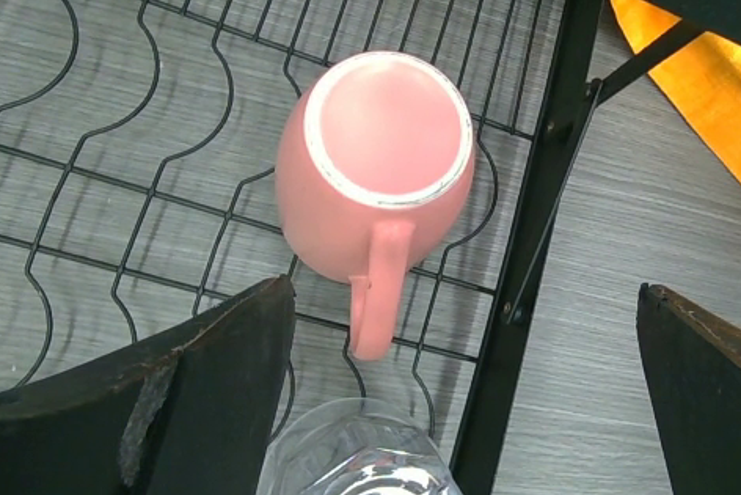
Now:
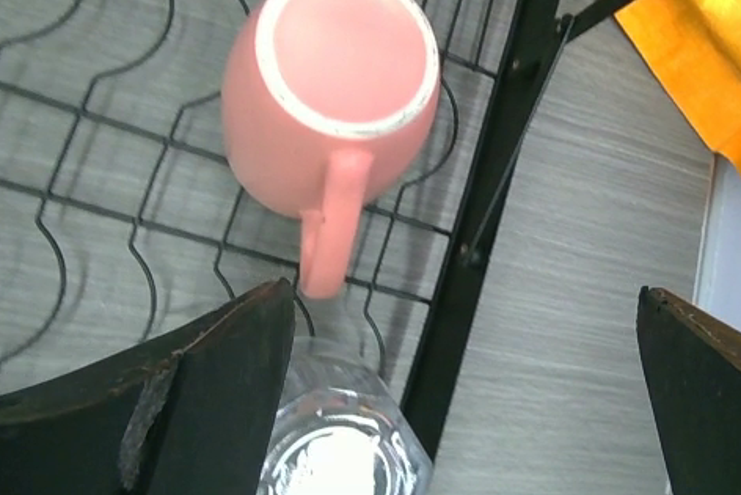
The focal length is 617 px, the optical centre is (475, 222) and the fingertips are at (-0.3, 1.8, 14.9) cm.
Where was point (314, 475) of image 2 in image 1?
out of view
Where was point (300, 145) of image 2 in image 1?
[346, 216]
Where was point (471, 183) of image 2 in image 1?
[512, 241]
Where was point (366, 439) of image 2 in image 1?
out of view
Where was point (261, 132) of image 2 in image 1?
[311, 205]
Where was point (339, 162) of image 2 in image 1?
[382, 231]
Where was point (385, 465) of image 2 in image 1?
out of view
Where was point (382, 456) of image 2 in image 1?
out of view
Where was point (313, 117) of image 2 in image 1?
[356, 190]
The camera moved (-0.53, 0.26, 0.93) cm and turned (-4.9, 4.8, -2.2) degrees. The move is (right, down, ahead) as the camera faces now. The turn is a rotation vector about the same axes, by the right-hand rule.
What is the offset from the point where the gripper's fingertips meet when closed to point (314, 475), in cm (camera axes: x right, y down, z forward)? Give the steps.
In image 1: out of view, so can't triangulate
Depth ~ 19.6 cm
Right of the camera = (x - centre x) * depth / focal length = (314 - 475) * 19.6 / 617 = -5.1 cm
Down from the camera = (y - centre y) * depth / focal length = (475 - 222) * 19.6 / 617 = 8.0 cm
Offset = (right, down, depth) - fingertips = (-5.1, 8.0, 19.6) - (-0.3, 1.8, 14.9) = (-4.8, 6.2, 4.7) cm
Between the fingers? no
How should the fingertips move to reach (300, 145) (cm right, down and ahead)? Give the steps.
In image 1: (346, 216)
Lens distortion: small
With the camera's turn undone = (346, 216) rotated by (4.9, -4.8, 2.2) degrees = (292, 156)
Shift in y = 156 - 145 = 11 px
Pixels from centre = 156 - 222 = -66 px
Depth = (focal length * move down - pixels from centre * move ahead) / shift = (617 * 0.26 - (-66) * 0.93) / 11 = (160.42 - (-61.38)) / 11 = 221.8 / 11 = 20.2 cm
Right of the camera = (x - centre x) * depth / focal length = (300 - 475) * 20.2 / 617 = -5.7 cm
Down from the camera = (y - centre y) * depth / focal length = (145 - 222) * 20.2 / 617 = -2.5 cm
Offset = (right, down, depth) - fingertips = (-5.7, -2.5, 20.2) - (-0.3, 1.8, 14.9) = (-5.4, -4.3, 5.3) cm
Between the fingers? no
